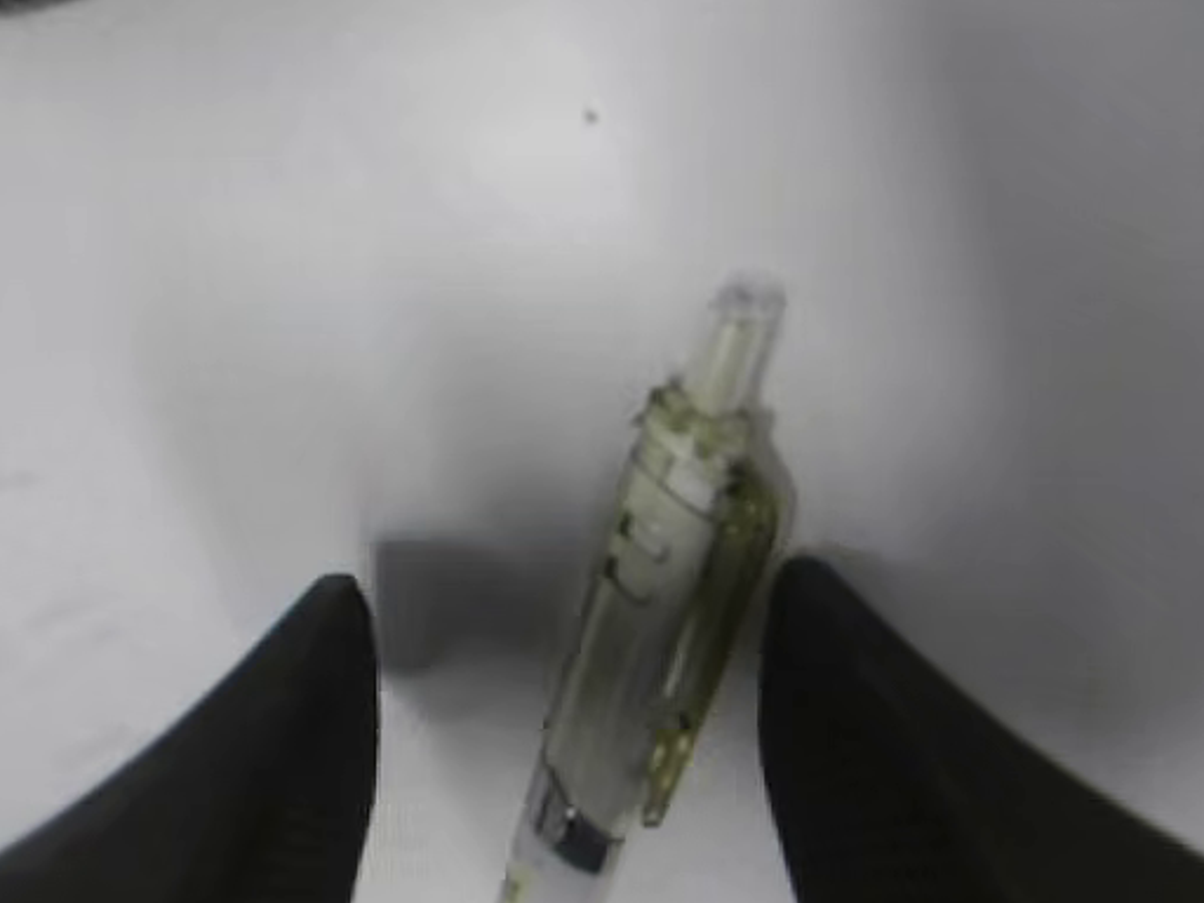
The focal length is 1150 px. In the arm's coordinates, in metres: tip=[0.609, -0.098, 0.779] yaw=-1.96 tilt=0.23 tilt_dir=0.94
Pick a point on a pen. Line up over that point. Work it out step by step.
Pen: pixel (657, 610)
Where the gripper would land: (574, 664)
Error right in the image ≈ 0.008 m
Error up in the image ≈ 0.011 m
Image right, in the arm's axes = (cos(yaw), sin(yaw)) = (cos(-1.96), sin(-1.96)) = (-0.379, -0.925)
Image up, in the arm's axes = (-sin(yaw), cos(yaw)) = (0.925, -0.379)
Move = error right × image right + error up × image up = 0.008 × (-0.379, -0.925) + 0.011 × (0.925, -0.379) = (0.007, -0.012) m
Target = tip + move = (0.609, -0.098) + (0.007, -0.012) = (0.616, -0.110) m
Distance to move = √(0.007² + (-0.012)²) = 0.014 m
Lined up before the move (within 0.02 m)? 0.014 < 0.02, so yes
